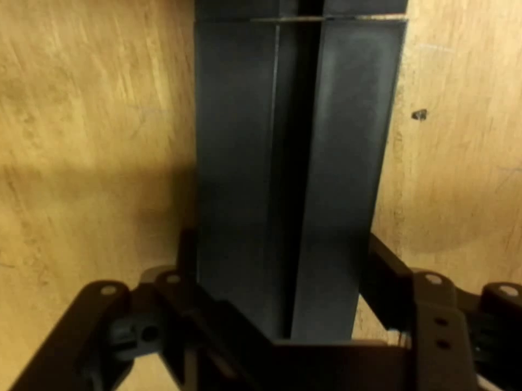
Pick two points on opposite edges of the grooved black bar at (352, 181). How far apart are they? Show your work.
True size ≈ 2.4 cm
Opposite edges: (308, 174), (377, 185)
Size in the image = √((377 − 308)² + (185 − 174)²) = 70 px
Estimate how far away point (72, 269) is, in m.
0.166
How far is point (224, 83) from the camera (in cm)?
12.4
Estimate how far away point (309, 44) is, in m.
0.128
